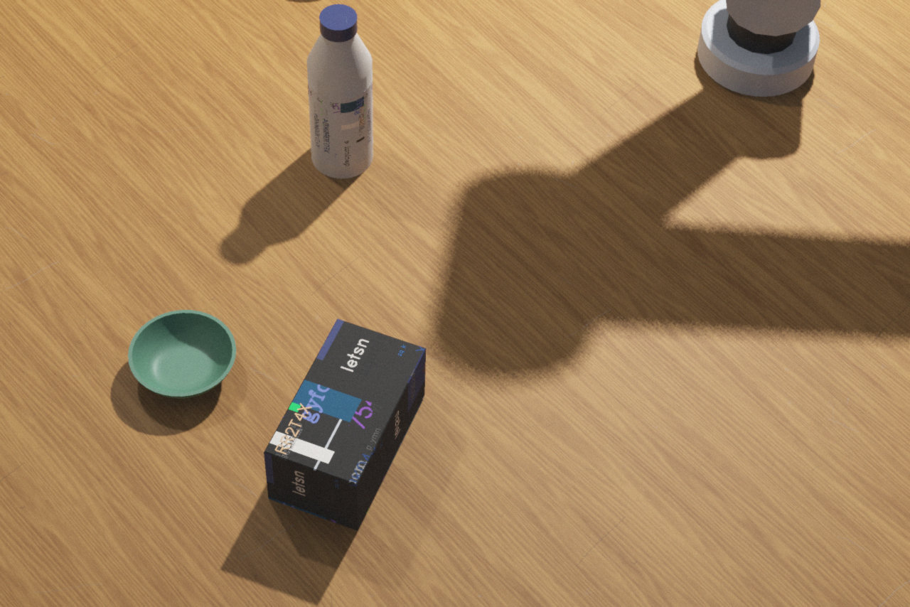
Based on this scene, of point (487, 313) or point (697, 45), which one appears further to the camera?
point (697, 45)

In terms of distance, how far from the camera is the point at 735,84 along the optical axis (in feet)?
5.293

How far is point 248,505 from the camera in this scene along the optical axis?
1.347 metres

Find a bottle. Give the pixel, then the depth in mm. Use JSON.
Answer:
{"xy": [340, 96], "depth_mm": 1469}

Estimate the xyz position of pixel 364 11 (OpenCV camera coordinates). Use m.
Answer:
(-0.084, -0.270, 1.675)

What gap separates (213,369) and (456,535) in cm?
23.7

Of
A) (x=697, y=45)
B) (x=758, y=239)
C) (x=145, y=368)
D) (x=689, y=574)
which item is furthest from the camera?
(x=697, y=45)

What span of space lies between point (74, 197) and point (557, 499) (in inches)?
19.31

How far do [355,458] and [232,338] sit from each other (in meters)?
0.172

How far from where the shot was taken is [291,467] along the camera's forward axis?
130.2cm

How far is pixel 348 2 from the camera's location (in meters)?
1.681

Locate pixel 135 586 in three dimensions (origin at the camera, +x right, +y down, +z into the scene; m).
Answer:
(-0.229, 0.203, 1.303)

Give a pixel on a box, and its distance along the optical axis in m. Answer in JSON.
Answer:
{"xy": [345, 424], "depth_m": 1.316}

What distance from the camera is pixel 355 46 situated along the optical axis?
1451 millimetres

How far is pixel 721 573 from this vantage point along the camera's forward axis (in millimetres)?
1324

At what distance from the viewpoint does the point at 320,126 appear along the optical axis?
1.504m

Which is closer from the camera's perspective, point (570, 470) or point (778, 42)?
point (570, 470)

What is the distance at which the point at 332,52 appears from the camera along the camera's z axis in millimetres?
1446

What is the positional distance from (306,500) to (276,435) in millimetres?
58
